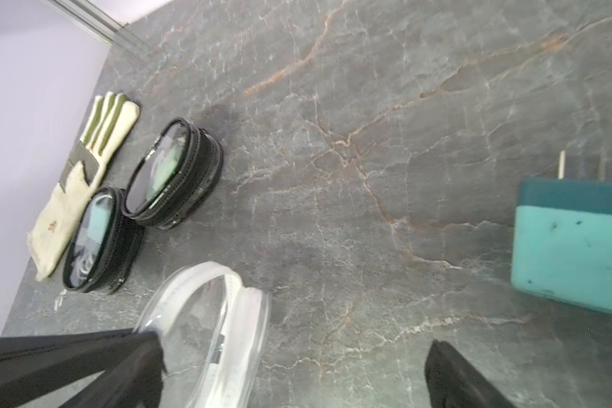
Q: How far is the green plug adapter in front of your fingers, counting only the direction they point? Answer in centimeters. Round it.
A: 4
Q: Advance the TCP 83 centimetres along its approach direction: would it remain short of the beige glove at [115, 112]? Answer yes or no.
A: No.
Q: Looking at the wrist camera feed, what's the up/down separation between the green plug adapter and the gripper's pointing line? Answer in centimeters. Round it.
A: up: 2
